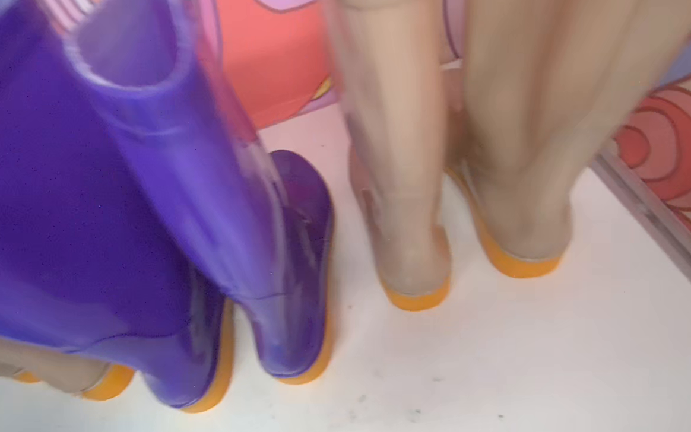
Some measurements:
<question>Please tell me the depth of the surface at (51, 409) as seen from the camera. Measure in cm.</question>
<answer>34.9cm, roughly.</answer>
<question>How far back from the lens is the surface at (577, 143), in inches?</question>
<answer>Approximately 9.5in.</answer>
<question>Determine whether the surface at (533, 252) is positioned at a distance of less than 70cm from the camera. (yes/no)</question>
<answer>Yes</answer>
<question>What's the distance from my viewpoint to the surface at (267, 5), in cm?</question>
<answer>48.4cm or so.</answer>
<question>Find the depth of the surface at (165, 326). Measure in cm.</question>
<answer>It's roughly 25.7cm from the lens.</answer>
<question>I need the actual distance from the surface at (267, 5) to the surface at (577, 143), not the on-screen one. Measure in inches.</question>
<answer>I get 15.2in.</answer>
